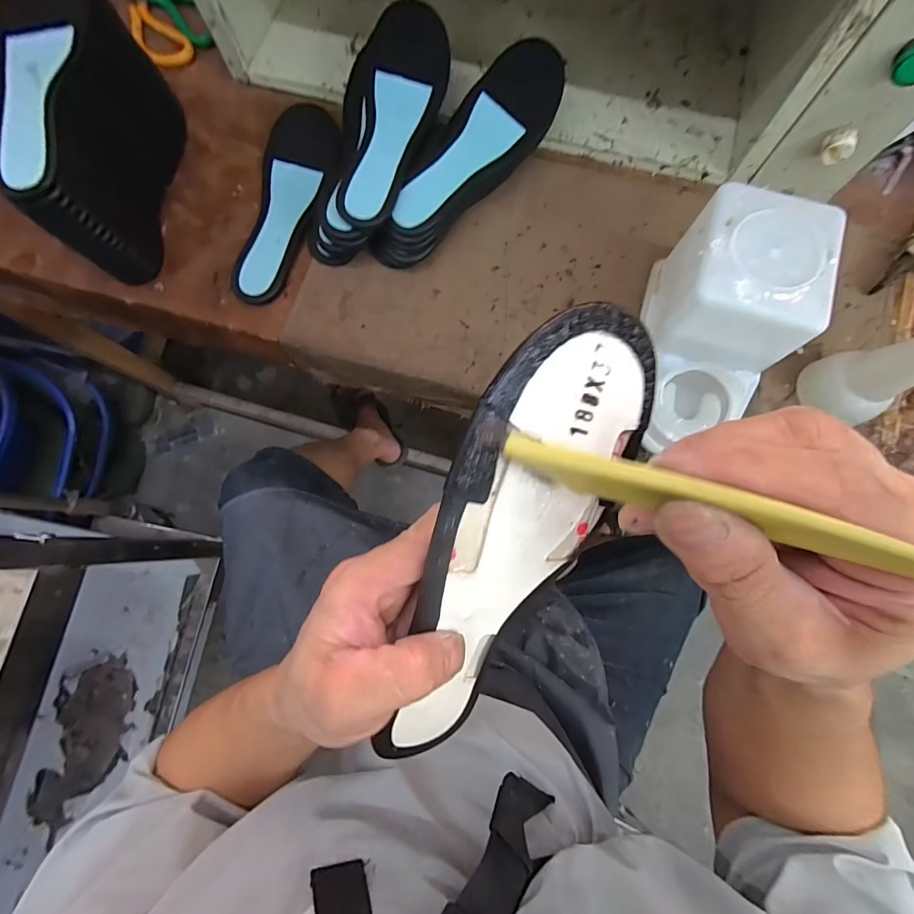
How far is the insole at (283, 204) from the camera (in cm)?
46.5
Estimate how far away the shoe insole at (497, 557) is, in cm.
17.9
